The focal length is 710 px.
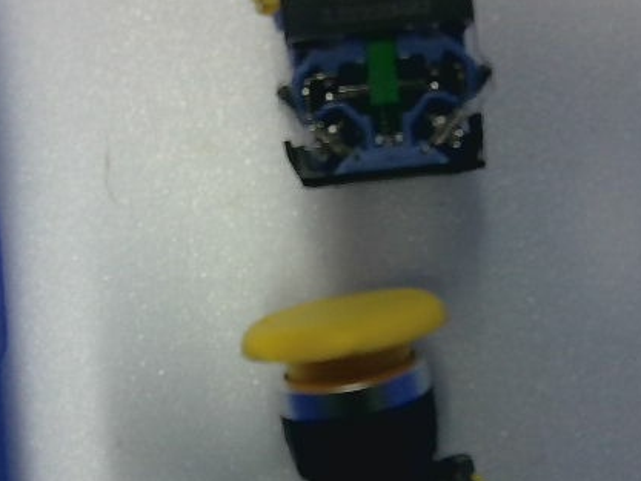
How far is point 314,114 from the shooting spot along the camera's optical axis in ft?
0.41

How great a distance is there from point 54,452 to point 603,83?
0.468 feet

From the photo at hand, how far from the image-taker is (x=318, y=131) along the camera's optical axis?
125 mm

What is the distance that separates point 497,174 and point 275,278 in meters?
0.05

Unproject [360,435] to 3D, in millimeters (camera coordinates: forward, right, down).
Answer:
(126, 7, 35)

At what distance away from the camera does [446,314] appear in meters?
0.15

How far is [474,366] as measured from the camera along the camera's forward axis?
6.01 inches

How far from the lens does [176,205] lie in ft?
0.51

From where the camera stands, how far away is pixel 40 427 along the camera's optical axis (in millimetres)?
156

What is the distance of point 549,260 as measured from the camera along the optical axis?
5.98 inches

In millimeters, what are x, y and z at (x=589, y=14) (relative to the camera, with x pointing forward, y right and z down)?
(151, 56, -47)

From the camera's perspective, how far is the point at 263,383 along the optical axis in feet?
0.51

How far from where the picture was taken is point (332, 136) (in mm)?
125

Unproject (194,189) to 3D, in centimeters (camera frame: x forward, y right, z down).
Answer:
(15.5, -2.7, -1.1)

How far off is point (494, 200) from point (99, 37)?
9.1 centimetres

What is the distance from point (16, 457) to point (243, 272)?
65mm
